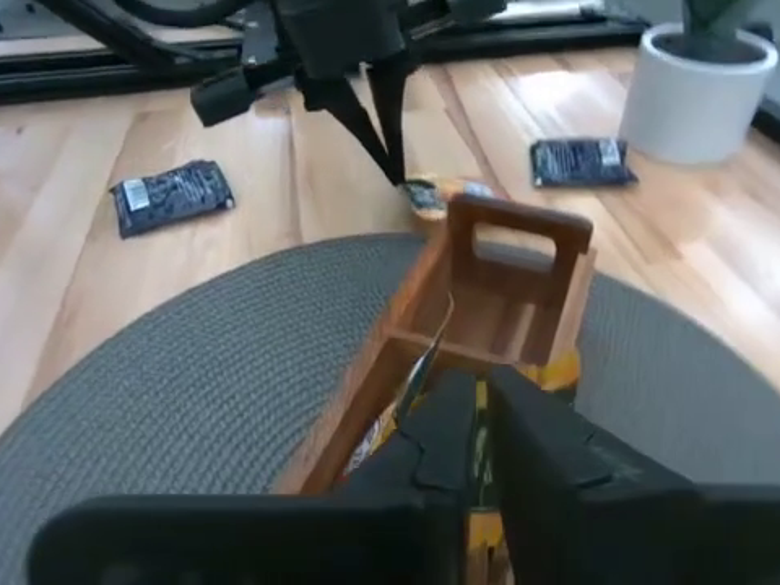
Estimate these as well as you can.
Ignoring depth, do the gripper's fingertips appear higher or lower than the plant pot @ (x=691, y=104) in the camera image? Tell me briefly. In the camera image, the gripper's fingertips appear lower than the plant pot @ (x=691, y=104).
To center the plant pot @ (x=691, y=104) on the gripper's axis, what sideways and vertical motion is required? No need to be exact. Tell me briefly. You'd move 17 centimeters to the right and 5 centimeters up.
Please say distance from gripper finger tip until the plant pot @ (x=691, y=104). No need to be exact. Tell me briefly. Something like 34 centimeters.
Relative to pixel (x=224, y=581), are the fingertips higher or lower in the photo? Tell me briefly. In the photo, the fingertips appear higher than pixel (x=224, y=581).
